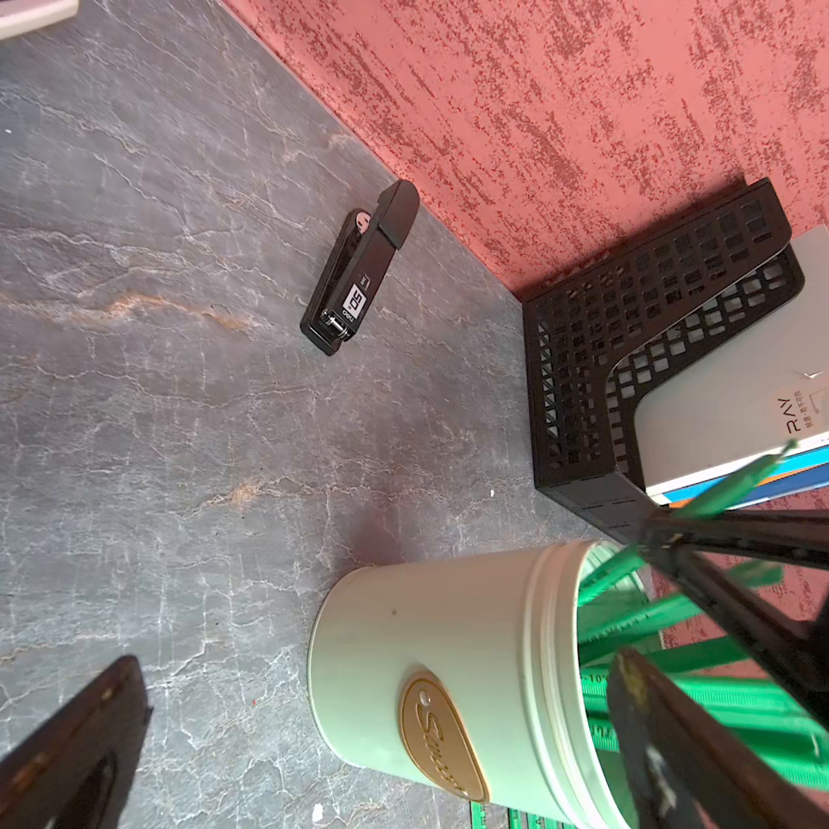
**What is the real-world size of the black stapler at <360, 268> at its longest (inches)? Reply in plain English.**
Based on the photo, the length of the black stapler at <360, 268> is estimated at 5.8 in.

